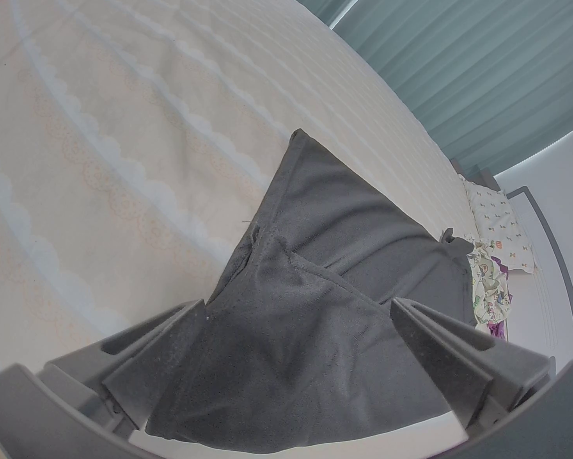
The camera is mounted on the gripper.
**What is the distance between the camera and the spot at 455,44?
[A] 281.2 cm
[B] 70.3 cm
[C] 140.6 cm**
B

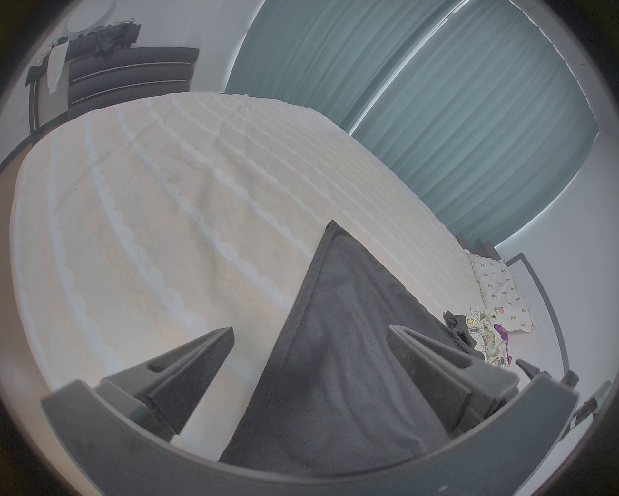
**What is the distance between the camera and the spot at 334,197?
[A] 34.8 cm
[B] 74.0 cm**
A

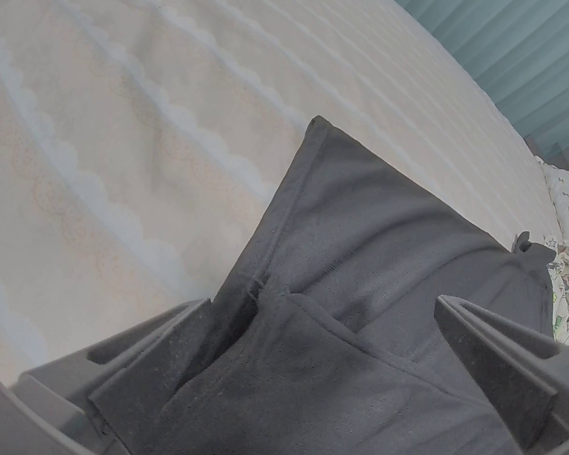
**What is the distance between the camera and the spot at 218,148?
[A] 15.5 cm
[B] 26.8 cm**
A

